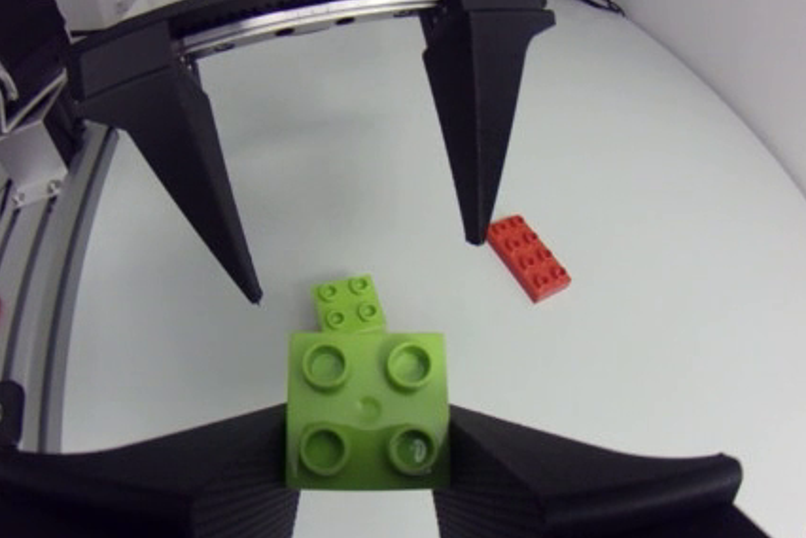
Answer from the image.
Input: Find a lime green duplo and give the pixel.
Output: column 366, row 412
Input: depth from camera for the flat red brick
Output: about 268 millimetres
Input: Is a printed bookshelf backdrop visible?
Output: nope
